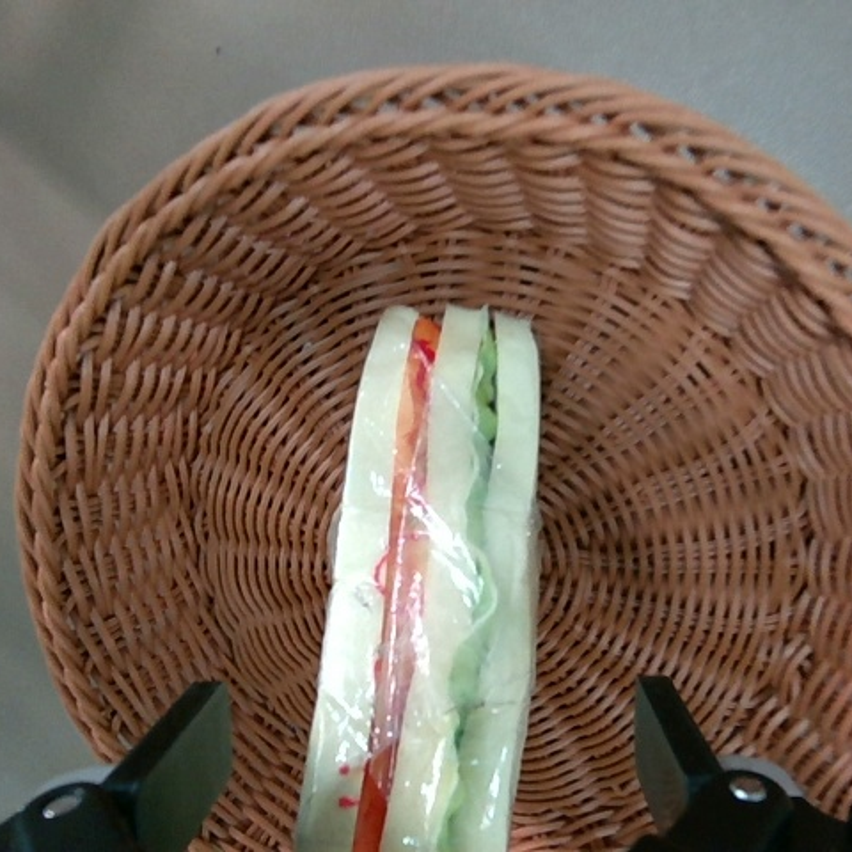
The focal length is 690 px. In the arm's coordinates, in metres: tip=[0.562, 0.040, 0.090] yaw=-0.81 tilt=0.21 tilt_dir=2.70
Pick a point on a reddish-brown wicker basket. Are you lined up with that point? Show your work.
Reddish-brown wicker basket: at (741, 446)
Where the gripper would land: (428, 656)
Offset right in the image ≈ 0.083 m
Offset up in the image ≈ 0.033 m
Image right, in the arm's axes = (cos(yaw), sin(yaw)) = (cos(-0.81), sin(-0.81)) = (0.689, -0.724)
Image up, in the arm's axes = (-sin(yaw), cos(yaw)) = (0.724, 0.689)
Move = offset right × image right + offset up × image up = 0.083 × (0.689, -0.724) + 0.033 × (0.724, 0.689) = (0.081, -0.037) m
Target = tip + move = (0.562, 0.040) + (0.081, -0.037) = (0.643, 0.003) m
Distance to move = √(0.081² + (-0.037)²) = 0.089 m
Lined up (within 0.02 m)? 0.089 ≥ 0.02, so no
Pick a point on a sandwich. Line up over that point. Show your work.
Sandwich: at (437, 586)
Where the gripper would land: (428, 656)
Offset right in the image ≈ 0.002 m
Offset up in the image ≈ 0.015 m
Image right, in the arm's axes = (cos(yaw), sin(yaw)) = (cos(-0.81), sin(-0.81)) = (0.689, -0.724)
Image up, in the arm's axes = (-sin(yaw), cos(yaw)) = (0.724, 0.689)
Move = offset right × image right + offset up × image up = 0.002 × (0.689, -0.724) + 0.015 × (0.724, 0.689) = (0.012, 0.009) m
Target = tip + move = (0.562, 0.040) + (0.012, 0.009) = (0.574, 0.049) m
Distance to move = √(0.012² + 0.009²) = 0.015 m
Lined up before the move (within 0.02 m)? 0.015 < 0.02, so yes
